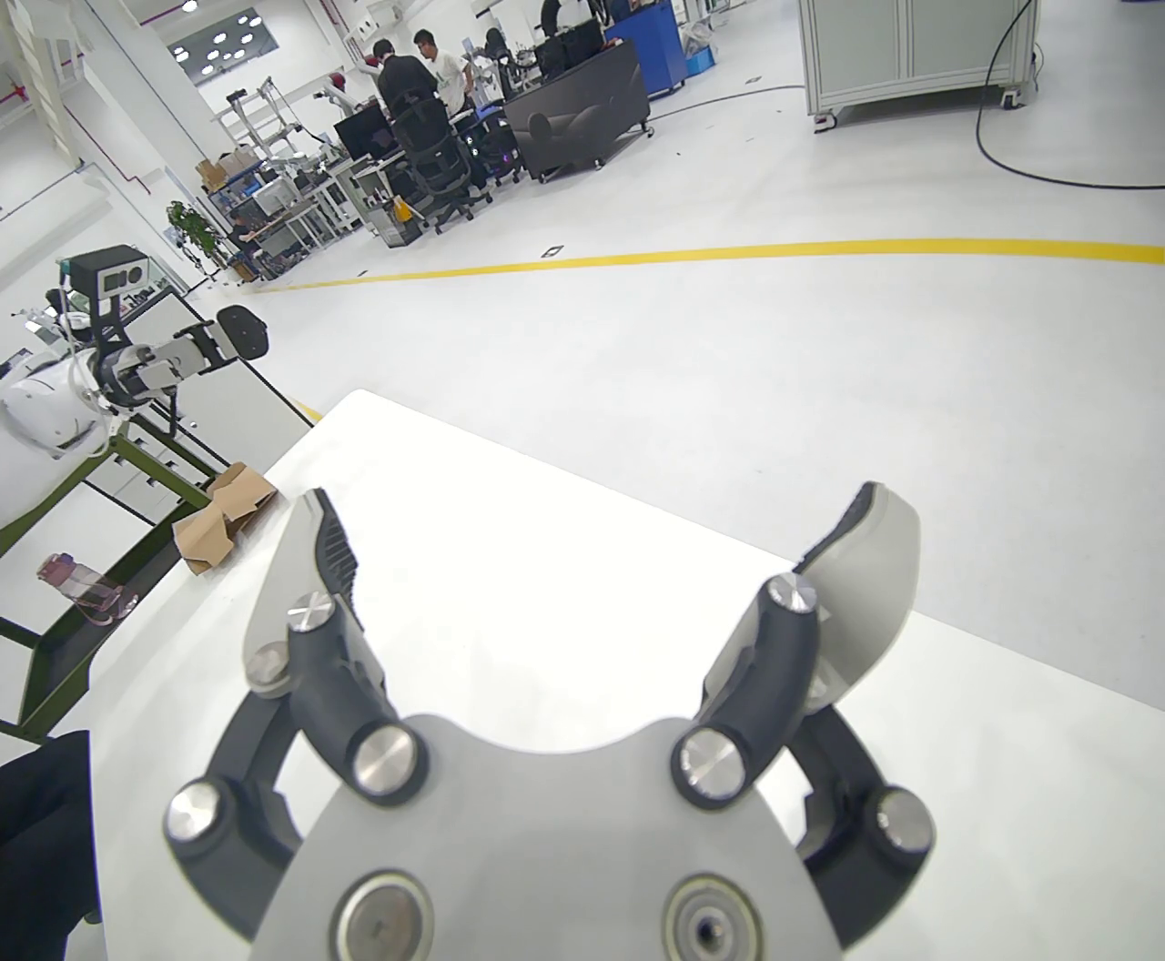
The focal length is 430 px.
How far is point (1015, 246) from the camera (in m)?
1.185
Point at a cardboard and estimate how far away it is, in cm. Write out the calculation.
Location: (204, 539)
Edge pixels: (184, 558), (259, 475)
Size in pixels = √((259 - 184)² + (558 - 475)²) = 112 px
Physical size ≈ 14.5 cm
Depth = focal length × physical size / size in pixels = 430 × 14.5 / 112 = 55.7 cm
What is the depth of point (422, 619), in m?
0.393
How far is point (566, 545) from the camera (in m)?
0.378
